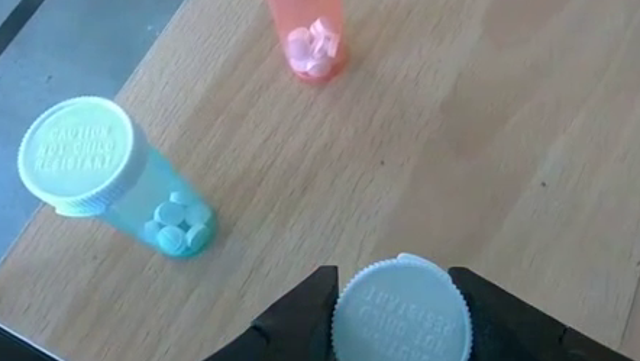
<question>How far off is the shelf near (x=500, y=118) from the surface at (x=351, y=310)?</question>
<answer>10.9 centimetres</answer>
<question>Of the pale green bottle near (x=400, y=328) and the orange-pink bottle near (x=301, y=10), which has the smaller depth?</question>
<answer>The pale green bottle</answer>
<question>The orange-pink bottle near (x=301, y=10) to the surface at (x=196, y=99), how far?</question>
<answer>5.5 centimetres</answer>
